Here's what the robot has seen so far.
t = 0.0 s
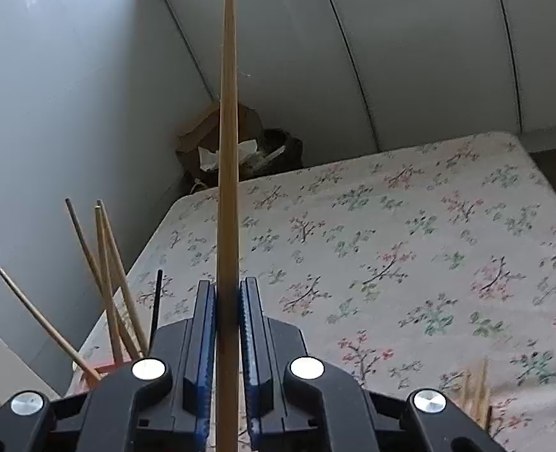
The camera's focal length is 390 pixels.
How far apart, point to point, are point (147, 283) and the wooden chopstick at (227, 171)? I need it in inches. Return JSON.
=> {"estimate_in": 16.7}
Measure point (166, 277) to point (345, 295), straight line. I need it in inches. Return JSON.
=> {"estimate_in": 9.9}
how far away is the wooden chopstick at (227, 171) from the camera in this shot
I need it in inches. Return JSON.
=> {"estimate_in": 5.1}
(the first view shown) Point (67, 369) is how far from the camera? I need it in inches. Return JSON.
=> {"estimate_in": 21.1}
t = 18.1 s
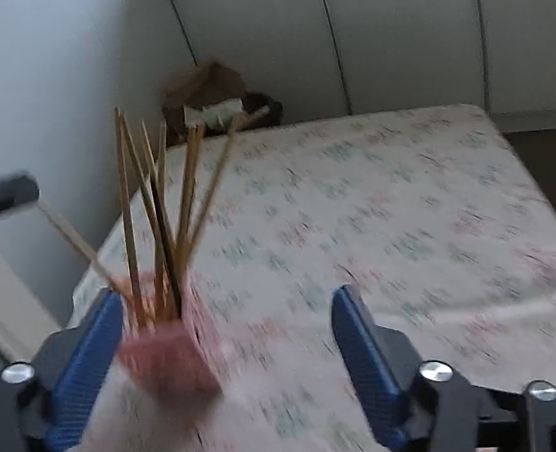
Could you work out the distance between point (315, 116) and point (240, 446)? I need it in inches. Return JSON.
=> {"estimate_in": 37.1}
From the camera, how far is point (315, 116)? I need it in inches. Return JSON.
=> {"estimate_in": 42.4}
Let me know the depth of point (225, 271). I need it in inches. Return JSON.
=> {"estimate_in": 17.5}
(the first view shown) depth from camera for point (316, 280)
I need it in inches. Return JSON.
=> {"estimate_in": 16.9}
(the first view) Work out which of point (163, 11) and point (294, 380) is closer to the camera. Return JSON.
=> {"estimate": "point (294, 380)"}
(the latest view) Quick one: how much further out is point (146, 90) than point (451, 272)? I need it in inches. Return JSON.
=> {"estimate_in": 18.1}
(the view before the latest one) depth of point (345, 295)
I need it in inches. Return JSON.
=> {"estimate_in": 15.6}
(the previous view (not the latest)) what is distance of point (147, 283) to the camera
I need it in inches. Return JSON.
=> {"estimate_in": 20.1}
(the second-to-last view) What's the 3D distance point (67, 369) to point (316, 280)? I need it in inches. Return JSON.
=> {"estimate_in": 16.8}
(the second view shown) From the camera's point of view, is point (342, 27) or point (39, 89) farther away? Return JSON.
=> {"estimate": "point (342, 27)"}
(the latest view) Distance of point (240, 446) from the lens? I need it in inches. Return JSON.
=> {"estimate_in": 11.0}
